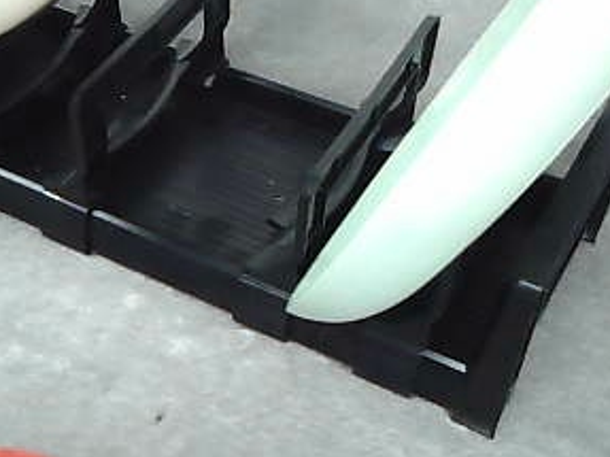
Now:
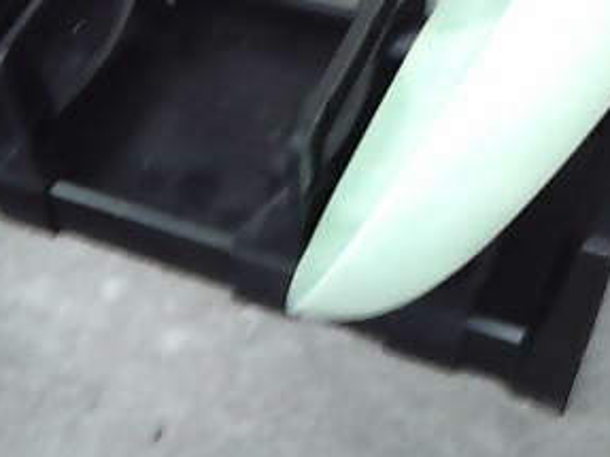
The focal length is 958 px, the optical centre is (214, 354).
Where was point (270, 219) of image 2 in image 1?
[275, 255]
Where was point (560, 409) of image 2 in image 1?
[490, 433]
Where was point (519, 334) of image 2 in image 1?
[462, 366]
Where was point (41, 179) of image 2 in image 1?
[86, 204]
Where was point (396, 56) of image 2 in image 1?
[385, 150]
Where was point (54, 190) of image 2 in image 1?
[95, 213]
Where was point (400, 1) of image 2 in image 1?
[394, 105]
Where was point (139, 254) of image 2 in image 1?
[158, 276]
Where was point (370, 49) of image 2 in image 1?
[369, 133]
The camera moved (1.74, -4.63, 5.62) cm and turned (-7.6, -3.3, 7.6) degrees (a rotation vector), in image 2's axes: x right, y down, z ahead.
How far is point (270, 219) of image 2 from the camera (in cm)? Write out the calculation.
Same point in image 1: (275, 255)
Lens distortion: small
Corrected for the turn = (275, 255) rotated by (7.6, 3.3, -7.6) degrees = (310, 112)
Parallax in y = 112 - 219 = -107 px
Pixels from centre = 112 - 354 = -242 px
Depth = (focal length * move down - pixels from centre * move ahead) / parallax = (958 * (-4.63) - (-242) * 5.62) / (-107) = (-4435.54 - (-1360.04)) / (-107) = -3075.5 / (-107) = 28.7 cm
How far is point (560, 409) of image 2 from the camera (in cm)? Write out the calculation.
Same point in image 1: (490, 433)
Lens distortion: small
Corrected for the turn = (490, 433) rotated by (7.6, 3.3, -7.6) degrees = (551, 265)
Parallax in y = 265 - 409 = -144 px
Pixels from centre = 265 - 354 = -89 px
Depth = (focal length * move down - pixels from centre * move ahead) / parallax = (958 * (-4.63) - (-89) * 5.62) / (-144) = (-4435.54 - (-500.18)) / (-144) = -3935.36 / (-144) = 27.3 cm
